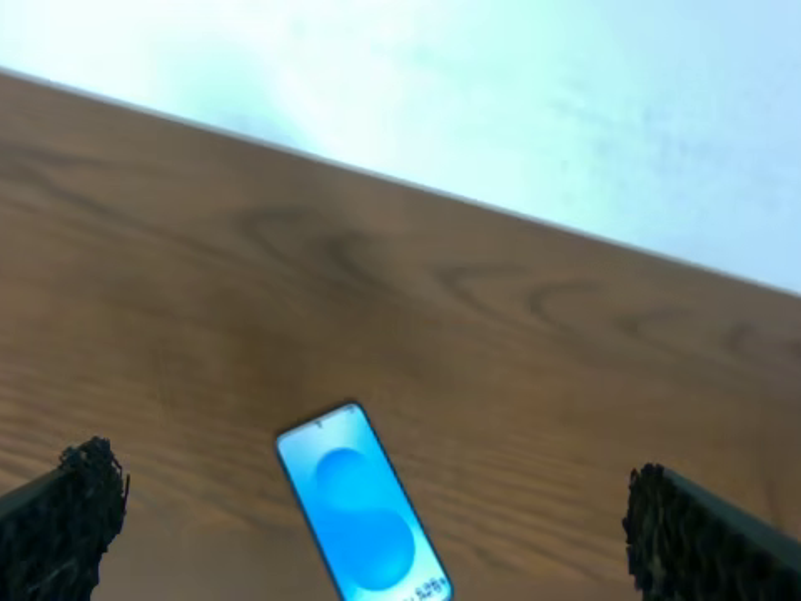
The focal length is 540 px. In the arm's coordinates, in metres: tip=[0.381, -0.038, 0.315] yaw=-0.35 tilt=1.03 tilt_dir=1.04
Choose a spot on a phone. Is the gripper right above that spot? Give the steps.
Phone: at (372, 540)
Where the gripper would land: (238, 590)
Offset right in the image ≈ 0.090 m
Offset up in the image ≈ 0.034 m
Image right, in the arm's axes = (cos(yaw), sin(yaw)) = (cos(-0.35), sin(-0.35)) = (0.939, -0.343)
Image up, in the arm's axes = (-sin(yaw), cos(yaw)) = (0.343, 0.939)
Move = offset right × image right + offset up × image up = 0.090 × (0.939, -0.343) + 0.034 × (0.343, 0.939) = (0.096, 0.001) m
Goal = tip + move = (0.381, -0.038) + (0.096, 0.001) = (0.477, -0.037) m
Length of the move = √(0.096² + 0.001²) = 0.096 m
Lined up (within 0.02 m)? 0.096 ≥ 0.02, so no
